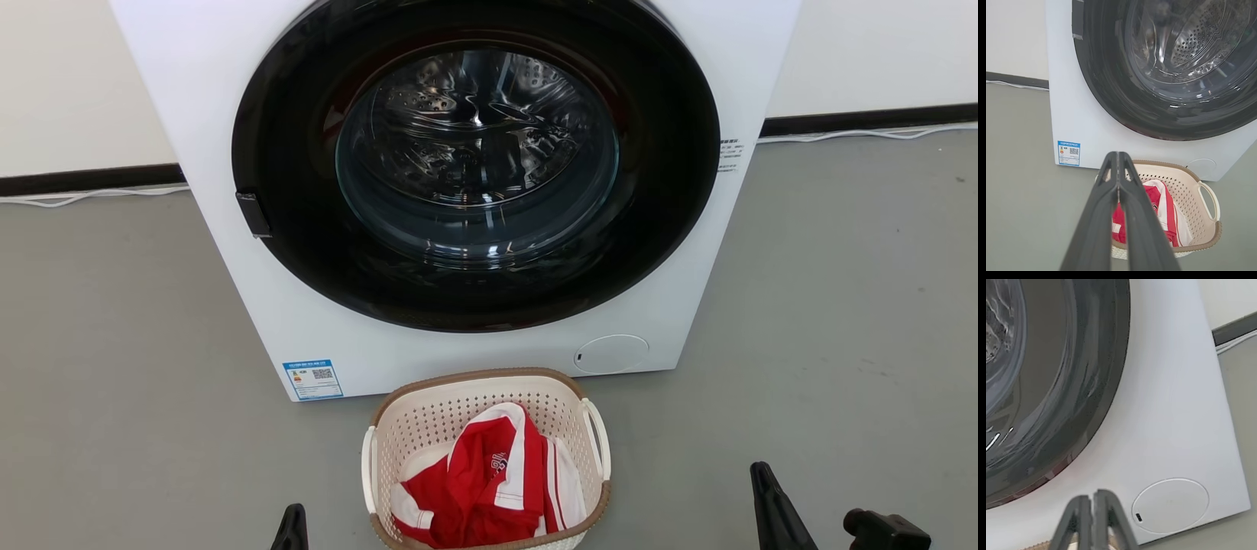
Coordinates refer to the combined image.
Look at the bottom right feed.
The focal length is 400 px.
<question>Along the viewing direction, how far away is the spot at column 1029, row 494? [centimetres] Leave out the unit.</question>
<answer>50.8</answer>
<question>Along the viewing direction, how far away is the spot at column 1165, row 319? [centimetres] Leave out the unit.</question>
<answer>41.9</answer>
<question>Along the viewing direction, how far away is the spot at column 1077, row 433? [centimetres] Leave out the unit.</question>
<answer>43.5</answer>
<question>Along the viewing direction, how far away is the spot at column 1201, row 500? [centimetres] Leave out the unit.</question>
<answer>55.3</answer>
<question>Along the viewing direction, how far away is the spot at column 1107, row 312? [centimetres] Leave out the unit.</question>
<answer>36.9</answer>
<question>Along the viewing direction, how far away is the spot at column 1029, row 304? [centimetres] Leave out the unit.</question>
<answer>38.1</answer>
